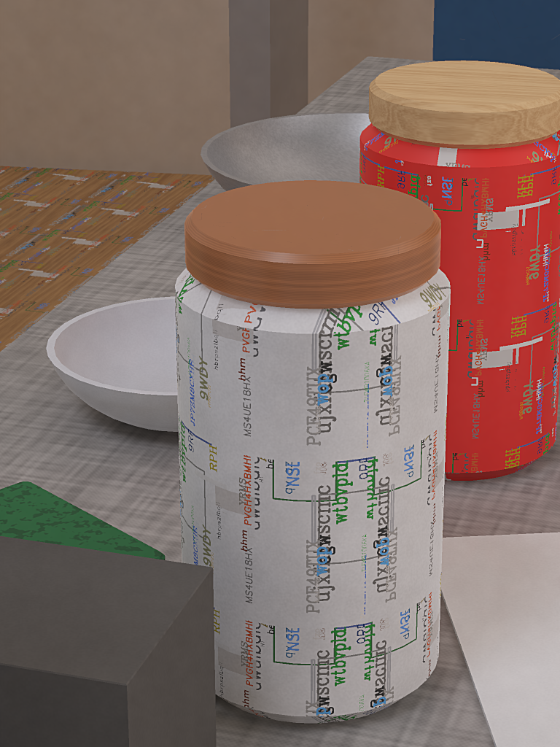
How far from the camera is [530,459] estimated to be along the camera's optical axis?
699 millimetres

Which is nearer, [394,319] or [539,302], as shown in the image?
[394,319]

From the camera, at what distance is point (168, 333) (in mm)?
794

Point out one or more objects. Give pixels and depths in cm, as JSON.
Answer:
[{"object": "jar", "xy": [491, 242], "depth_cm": 65.8}]

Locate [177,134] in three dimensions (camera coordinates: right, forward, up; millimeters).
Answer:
(-220, 4151, 513)

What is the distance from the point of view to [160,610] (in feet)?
1.595

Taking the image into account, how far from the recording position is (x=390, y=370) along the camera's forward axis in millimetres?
509

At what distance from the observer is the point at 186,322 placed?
521mm

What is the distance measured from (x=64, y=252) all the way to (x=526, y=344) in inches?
120.85

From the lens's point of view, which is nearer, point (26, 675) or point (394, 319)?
point (26, 675)

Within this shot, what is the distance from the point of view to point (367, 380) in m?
0.507

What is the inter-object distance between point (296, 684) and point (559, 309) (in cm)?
21.0

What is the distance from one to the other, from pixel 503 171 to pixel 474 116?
21mm

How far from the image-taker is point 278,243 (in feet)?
1.654

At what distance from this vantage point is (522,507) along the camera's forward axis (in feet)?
2.225

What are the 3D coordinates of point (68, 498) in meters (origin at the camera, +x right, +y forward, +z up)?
(-0.075, 0.686, -0.044)

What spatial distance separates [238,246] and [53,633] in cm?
11.0
